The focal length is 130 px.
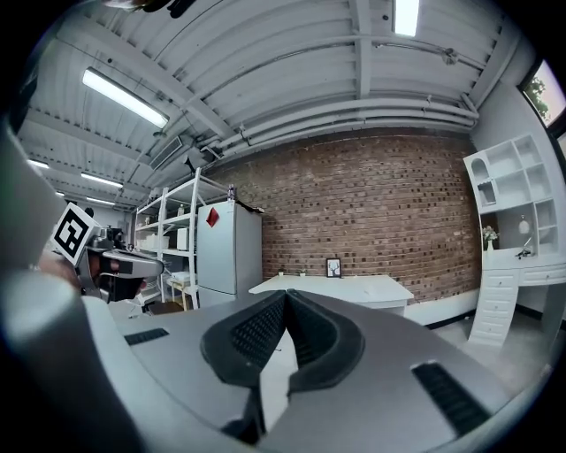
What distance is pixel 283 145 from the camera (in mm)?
1755

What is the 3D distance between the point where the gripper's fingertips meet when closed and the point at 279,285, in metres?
1.18

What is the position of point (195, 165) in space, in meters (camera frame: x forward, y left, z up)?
(2.042, 1.673, 1.139)

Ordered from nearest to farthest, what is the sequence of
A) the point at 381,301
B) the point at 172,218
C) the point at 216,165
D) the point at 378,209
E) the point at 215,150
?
the point at 381,301 → the point at 378,209 → the point at 172,218 → the point at 215,150 → the point at 216,165

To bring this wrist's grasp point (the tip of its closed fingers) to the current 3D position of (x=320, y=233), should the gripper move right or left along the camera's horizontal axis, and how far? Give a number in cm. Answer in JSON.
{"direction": "right", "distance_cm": 38.1}

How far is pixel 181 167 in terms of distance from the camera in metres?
2.07

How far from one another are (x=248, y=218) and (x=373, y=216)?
133.6cm

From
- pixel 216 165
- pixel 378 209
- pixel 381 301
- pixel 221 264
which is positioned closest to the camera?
pixel 381 301

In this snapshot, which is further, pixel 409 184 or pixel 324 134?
pixel 324 134

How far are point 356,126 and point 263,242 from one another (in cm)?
196.9

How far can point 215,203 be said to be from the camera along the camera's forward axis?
197.7cm

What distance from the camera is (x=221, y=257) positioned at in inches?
44.65

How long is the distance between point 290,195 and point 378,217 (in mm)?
1037

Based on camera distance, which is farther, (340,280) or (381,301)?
(340,280)

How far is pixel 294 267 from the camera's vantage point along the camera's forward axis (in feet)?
5.01

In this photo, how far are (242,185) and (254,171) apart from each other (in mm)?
271

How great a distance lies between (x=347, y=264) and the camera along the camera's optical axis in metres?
1.34

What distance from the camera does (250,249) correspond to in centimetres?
138.8

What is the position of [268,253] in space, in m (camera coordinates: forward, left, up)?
(1.652, 0.231, -0.325)

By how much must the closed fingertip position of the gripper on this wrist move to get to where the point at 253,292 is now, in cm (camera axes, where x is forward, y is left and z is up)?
(89.5, 26.2, -46.8)

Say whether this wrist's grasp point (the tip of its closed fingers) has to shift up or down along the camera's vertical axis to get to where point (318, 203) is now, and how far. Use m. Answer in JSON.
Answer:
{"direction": "up", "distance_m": 0.334}

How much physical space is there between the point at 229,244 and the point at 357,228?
50.55 inches

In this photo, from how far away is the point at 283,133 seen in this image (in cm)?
149.7

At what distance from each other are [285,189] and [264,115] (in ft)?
3.83

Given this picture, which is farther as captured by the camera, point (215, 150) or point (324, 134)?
point (215, 150)

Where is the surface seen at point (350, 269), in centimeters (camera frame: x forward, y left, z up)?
(131.9, -67.6, -44.6)

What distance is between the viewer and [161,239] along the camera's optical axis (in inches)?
61.90
